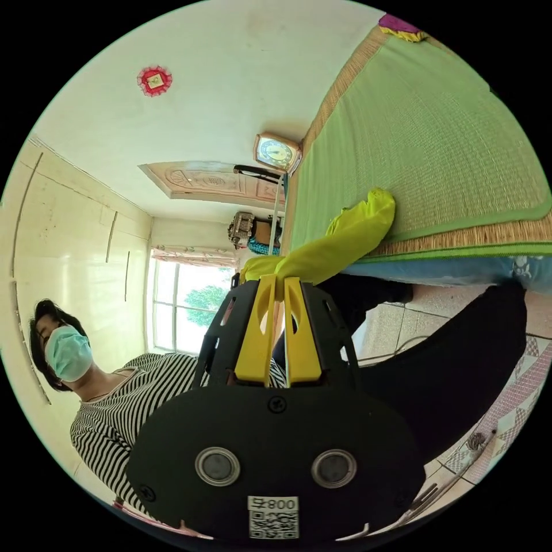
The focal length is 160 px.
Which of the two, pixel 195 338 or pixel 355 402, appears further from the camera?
pixel 195 338

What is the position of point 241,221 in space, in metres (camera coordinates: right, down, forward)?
(-0.619, -0.970, 2.531)

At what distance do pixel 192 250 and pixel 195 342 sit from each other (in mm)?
2202

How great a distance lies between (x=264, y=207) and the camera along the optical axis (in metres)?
2.34

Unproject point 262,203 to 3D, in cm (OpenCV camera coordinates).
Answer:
(-25.7, -117.0, 231.0)

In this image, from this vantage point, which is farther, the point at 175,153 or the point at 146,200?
the point at 146,200

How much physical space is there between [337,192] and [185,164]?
1791 millimetres

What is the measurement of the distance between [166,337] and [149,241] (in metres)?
2.40

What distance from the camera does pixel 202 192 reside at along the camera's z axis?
2.11m

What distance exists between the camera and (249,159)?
1.23 m

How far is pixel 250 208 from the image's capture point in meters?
2.39

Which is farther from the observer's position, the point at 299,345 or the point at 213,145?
the point at 213,145

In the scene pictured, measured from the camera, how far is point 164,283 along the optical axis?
130.01 inches

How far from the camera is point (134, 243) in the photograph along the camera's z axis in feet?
8.22

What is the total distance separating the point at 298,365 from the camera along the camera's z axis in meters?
0.06

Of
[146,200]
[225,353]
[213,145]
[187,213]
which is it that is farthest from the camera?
[187,213]

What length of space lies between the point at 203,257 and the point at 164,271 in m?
1.16

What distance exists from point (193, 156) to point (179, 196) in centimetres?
124.4

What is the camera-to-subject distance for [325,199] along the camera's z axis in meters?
0.57

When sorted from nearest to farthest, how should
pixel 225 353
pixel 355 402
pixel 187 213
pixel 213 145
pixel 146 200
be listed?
pixel 355 402
pixel 225 353
pixel 213 145
pixel 146 200
pixel 187 213

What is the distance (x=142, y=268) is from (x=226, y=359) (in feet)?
13.78

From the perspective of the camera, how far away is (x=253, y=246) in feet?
9.59

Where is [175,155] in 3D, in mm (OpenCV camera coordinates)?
(-1005, -1211, 1097)
